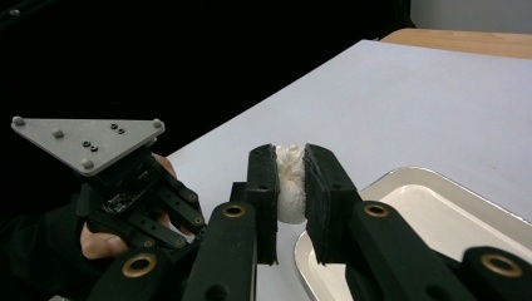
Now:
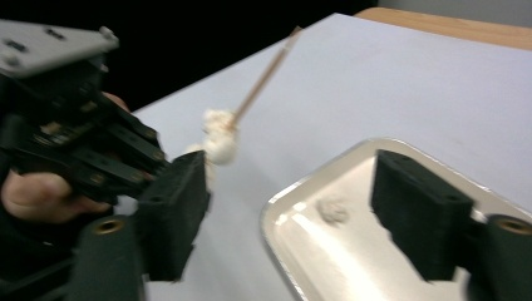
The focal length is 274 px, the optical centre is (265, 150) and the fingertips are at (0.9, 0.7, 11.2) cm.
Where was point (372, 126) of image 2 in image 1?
[400, 154]
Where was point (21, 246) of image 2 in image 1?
[92, 275]
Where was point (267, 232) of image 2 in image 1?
[298, 263]
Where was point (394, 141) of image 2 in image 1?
[422, 169]
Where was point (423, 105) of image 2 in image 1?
[454, 130]
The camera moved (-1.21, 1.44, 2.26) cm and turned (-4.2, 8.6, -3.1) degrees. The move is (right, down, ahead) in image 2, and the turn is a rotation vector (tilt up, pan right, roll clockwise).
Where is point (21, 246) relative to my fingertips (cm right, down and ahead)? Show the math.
Match in image 1: (92, 275)
Lens distortion: small
With the camera's turn undone = (92, 275) rotated by (4.2, -8.6, 3.1) degrees = (28, 253)
Shift in x = 28 - 21 = 7 px, too small to triangulate
Estimated depth: about 21.7 cm
Right of the camera: about -19.5 cm
Down from the camera: about 7.7 cm
From the fingertips = (right, down, depth) - fingertips = (-19.5, 7.7, 21.7) - (0.9, 0.7, 11.2) = (-20.4, 7.0, 10.5) cm
Would the fingertips close on that exact spot? no
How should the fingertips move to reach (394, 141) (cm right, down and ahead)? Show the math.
Match in image 1: (422, 169)
Lens distortion: small
With the camera's turn undone = (422, 169) rotated by (4.2, -8.6, 3.1) degrees = (370, 155)
Shift in x = 370 - 394 = -24 px
Pixels from centre = 370 - 265 = 105 px
Depth = (focal length * move right - pixels from centre * move ahead) / shift = (274 * (-1.21) - 105 * 2.26) / (-24) = (-331.54 - 237.3) / (-24) = -568.84 / (-24) = 23.7 cm
Right of the camera = (x - centre x) * depth / focal length = (394 - 265) * 23.7 / 274 = 11.2 cm
Down from the camera = (y - centre y) * depth / focal length = (141 - 150) * 23.7 / 274 = -0.8 cm
From the fingertips = (right, down, depth) - fingertips = (11.2, -0.8, 23.7) - (0.9, 0.7, 11.2) = (10.3, -1.5, 12.5) cm
Would the fingertips close on that exact spot? no
